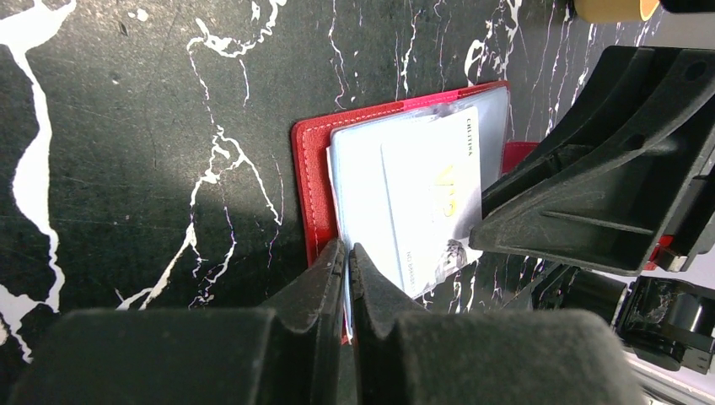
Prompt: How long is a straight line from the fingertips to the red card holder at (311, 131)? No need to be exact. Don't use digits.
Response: Five centimetres.

